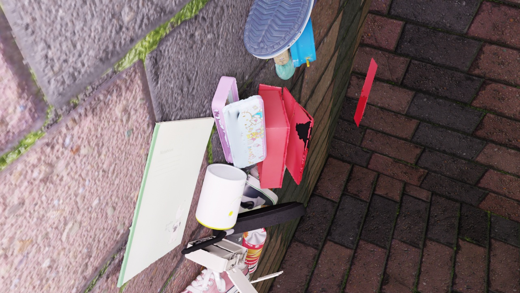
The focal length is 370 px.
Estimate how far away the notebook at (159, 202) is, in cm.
59.7
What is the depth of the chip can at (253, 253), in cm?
114.7
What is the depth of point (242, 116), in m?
0.663
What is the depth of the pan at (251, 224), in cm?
82.7
